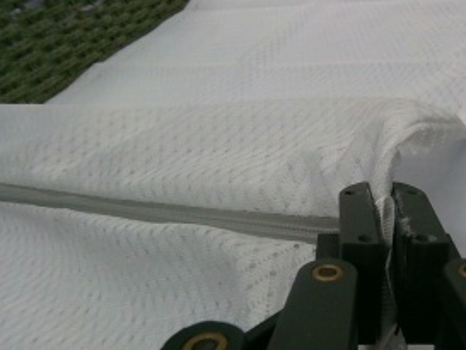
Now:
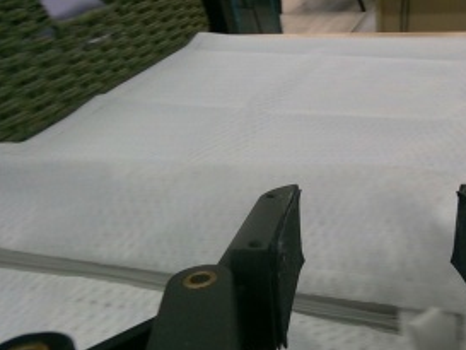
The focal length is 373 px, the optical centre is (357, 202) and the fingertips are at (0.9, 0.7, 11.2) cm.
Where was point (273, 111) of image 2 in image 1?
[266, 66]
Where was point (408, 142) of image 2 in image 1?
[403, 85]
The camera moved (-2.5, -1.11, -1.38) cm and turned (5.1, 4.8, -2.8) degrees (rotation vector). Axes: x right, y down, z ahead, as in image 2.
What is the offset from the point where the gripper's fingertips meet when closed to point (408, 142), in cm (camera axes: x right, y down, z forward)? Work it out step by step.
Match in image 1: (403, 85)
Lens distortion: small
Without the rotation = (403, 85) rotated by (-5.1, -4.8, 2.8) degrees = (376, 123)
Disparity in x = 376 − 408 = -32 px
Pixels from centre = 376 − 357 = 19 px
Depth = (focal length × move right − pixels from centre × move ahead) / disparity = (373 × (-2.5) − 19 × (-1.38)) / (-32) = (-932.5 − (-26.22)) / (-32) = -906.28 / (-32) = 28.3 cm
Right of the camera = (x − centre x) × depth / focal length = (408 − 357) × 28.3 / 373 = 3.9 cm
Down from the camera = (y − centre y) × depth / focal length = (142 − 202) × 28.3 / 373 = -4.6 cm
From the fingertips = (right, down, depth) − fingertips = (3.9, -4.6, 28.3) − (0.9, 0.7, 11.2) = (3.0, -5.3, 17.1) cm
Is that point where the fingertips would close? no
